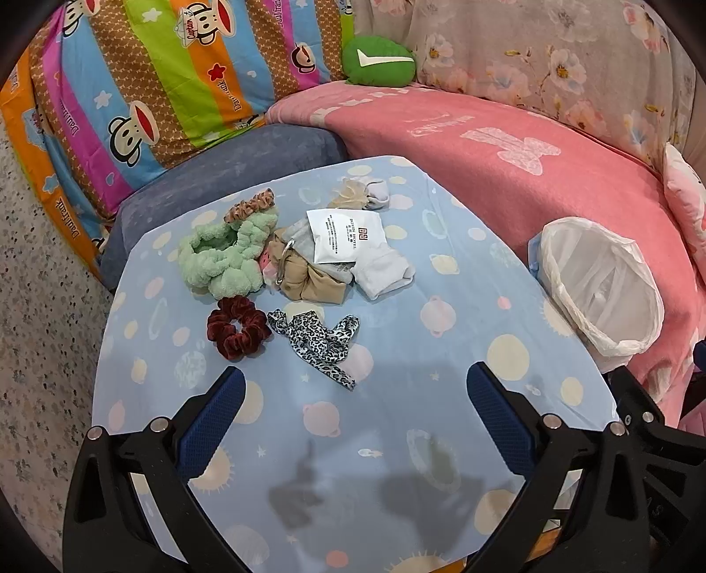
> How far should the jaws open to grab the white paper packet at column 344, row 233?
66 millimeters
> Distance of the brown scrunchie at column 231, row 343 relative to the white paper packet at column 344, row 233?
180 millimeters
